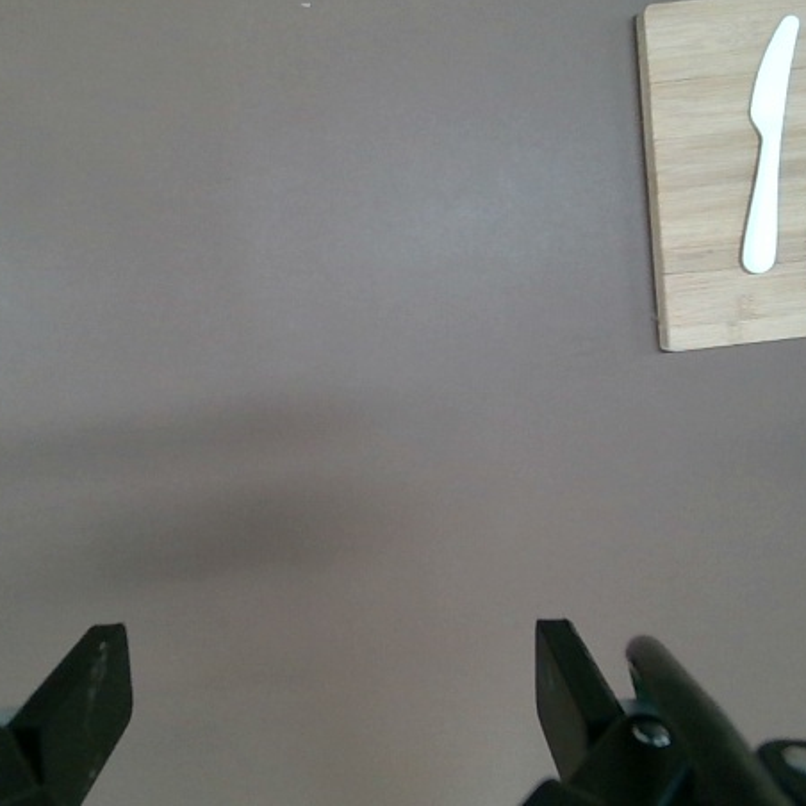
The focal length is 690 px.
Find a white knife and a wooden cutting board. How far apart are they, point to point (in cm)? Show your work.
White knife: at (771, 88), depth ~ 46.8 cm
Wooden cutting board: at (699, 47), depth ~ 46.6 cm
Gap in the image plane ~ 5.7 cm
Depth gap = 46.8 - 46.6 = 0.2 cm
Distance = sqrt(gap in the image plane**2 + depth gap**2) = sqrt(5.7**2 + 0.2**2) = 5.7 cm
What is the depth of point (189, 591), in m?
0.52
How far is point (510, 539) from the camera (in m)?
0.52
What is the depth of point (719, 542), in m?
0.52
